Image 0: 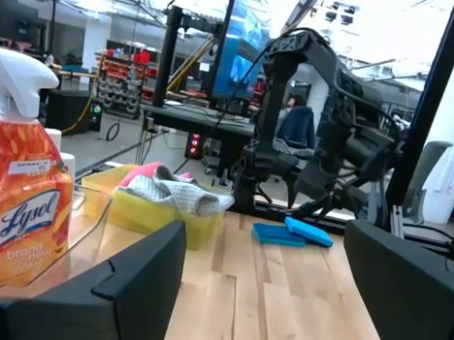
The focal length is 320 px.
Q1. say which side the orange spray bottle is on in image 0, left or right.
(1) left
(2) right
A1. (1)

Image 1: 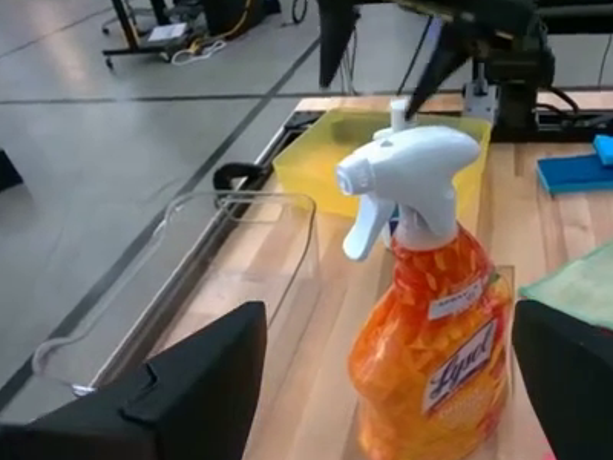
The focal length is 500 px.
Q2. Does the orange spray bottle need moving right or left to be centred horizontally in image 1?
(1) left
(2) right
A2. (1)

